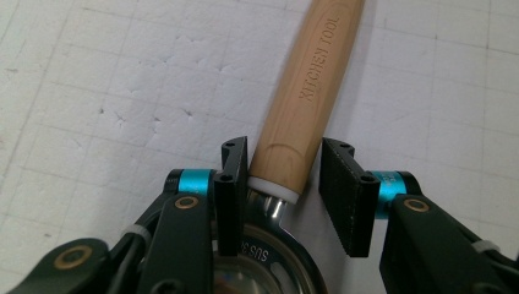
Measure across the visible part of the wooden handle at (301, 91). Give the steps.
Physical size: about 2.2 cm
Opposite edges: (279, 84), (333, 103)
Apparent size = sqrt((333 - 279)^2 + (103 - 84)^2) = 57 px
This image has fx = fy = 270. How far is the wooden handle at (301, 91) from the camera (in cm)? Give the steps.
Depth = focal length * physical size / apparent size = 270 * 2.2 / 57 = 10.4 cm
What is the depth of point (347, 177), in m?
0.073
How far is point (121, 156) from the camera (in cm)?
11.3
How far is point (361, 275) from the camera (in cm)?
10.4
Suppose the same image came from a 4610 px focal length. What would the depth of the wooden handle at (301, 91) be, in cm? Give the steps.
Depth = focal length * physical size / apparent size = 4610 * 2.2 / 57 = 177.9 cm
